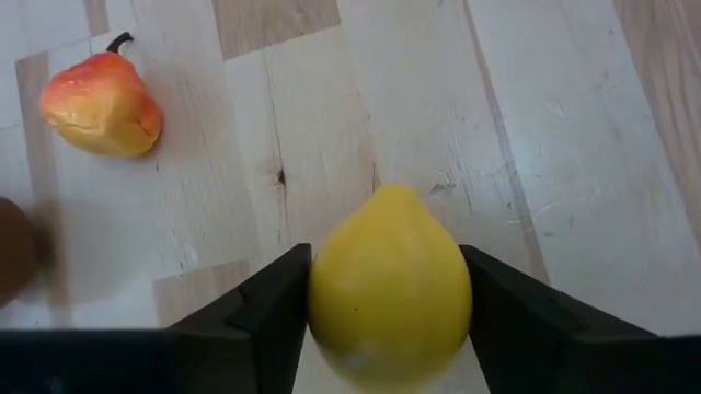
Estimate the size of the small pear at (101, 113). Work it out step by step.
Real span ≈ 3.0 cm
Edges: (63, 137), (146, 86)
Apparent span = √((146 − 63)² + (137 − 86)²) = 97 px
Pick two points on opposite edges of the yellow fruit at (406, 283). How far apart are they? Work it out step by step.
Real span ≈ 4.2 cm
Edges: (324, 358), (454, 241)
Apparent span = √((454 − 324)² + (358 − 241)²) = 175 px
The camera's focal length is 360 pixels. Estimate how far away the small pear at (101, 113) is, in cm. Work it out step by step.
Distance = focal length × real span / apparent span = 360 × 3.0 / 97 = 11.1 cm
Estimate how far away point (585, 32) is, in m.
0.12
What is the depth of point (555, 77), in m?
0.12
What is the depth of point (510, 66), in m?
0.12
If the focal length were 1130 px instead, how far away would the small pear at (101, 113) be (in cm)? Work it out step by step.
Distance = focal length × real span / apparent span = 1130 × 3.0 / 97 = 34.9 cm
